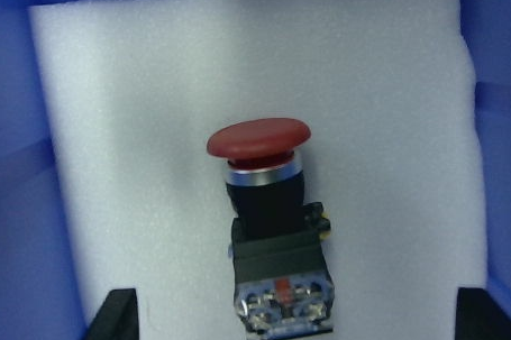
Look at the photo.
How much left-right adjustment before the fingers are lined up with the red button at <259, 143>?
Left: 1.3 cm.
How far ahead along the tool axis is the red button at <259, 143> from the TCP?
Approximately 2.3 cm.
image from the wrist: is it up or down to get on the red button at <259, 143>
Up.
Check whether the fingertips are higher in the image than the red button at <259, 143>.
No.
